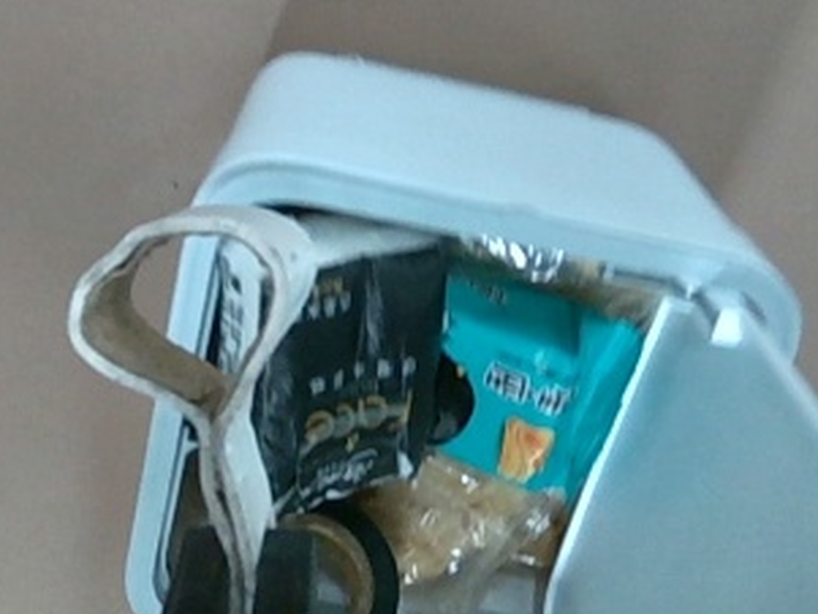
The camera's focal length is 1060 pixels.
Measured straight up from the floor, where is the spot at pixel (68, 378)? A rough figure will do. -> 0 mm
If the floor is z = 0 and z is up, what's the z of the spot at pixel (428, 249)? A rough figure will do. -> 107 mm
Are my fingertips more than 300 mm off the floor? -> No
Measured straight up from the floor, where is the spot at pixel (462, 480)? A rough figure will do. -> 93 mm
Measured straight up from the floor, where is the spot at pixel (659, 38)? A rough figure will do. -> 0 mm
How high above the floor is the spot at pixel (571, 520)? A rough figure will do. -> 92 mm
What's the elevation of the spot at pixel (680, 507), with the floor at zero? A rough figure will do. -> 129 mm
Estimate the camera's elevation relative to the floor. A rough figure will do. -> 337 mm
